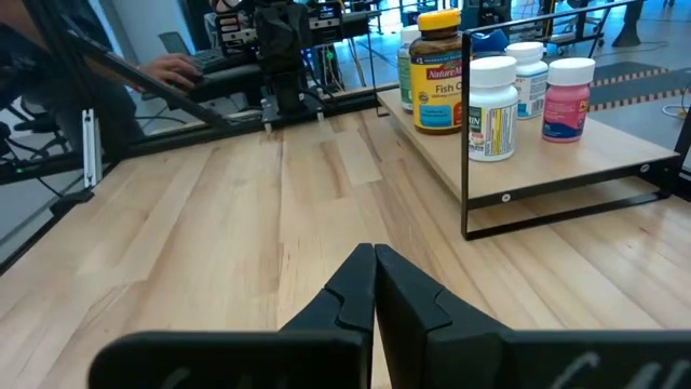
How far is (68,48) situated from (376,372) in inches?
28.34

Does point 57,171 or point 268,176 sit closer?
point 268,176

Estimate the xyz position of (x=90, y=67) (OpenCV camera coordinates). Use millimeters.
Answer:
(-458, -235, 630)

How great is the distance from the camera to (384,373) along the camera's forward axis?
0.759 feet

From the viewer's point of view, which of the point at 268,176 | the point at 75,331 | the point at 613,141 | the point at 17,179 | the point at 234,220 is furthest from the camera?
the point at 17,179

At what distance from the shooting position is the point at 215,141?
719 mm

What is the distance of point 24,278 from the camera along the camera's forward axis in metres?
0.398

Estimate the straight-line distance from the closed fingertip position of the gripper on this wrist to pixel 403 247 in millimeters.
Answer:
234

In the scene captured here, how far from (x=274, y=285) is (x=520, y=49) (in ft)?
1.250

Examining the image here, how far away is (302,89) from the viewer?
715mm

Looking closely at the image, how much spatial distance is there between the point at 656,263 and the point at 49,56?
898 mm

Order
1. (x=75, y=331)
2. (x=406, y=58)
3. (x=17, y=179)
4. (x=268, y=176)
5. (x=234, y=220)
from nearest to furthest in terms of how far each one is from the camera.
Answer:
(x=75, y=331), (x=234, y=220), (x=406, y=58), (x=268, y=176), (x=17, y=179)

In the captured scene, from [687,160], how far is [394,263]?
0.390m

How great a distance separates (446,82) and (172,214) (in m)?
0.389

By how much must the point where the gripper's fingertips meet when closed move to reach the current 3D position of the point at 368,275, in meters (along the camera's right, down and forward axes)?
(-0.005, -0.001, -0.028)

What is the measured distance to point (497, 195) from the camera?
31.0cm

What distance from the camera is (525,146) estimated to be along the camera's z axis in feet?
1.222

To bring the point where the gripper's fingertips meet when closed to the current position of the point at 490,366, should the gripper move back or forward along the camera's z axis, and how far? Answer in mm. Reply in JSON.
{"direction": "back", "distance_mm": 70}

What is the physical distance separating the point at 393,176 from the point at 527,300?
0.237m

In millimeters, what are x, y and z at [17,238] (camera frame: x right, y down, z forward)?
(-452, 57, 483)

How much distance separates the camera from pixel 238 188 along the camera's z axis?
506 millimetres

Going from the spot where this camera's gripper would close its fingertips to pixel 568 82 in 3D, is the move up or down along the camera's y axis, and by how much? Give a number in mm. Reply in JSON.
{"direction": "up", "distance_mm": 128}

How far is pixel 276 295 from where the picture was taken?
30.9 centimetres

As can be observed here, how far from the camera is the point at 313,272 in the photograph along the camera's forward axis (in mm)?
327

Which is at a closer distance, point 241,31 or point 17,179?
point 241,31

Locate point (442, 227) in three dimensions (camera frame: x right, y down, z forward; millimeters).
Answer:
(100, 30, 353)

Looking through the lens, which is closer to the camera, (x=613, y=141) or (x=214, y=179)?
(x=613, y=141)
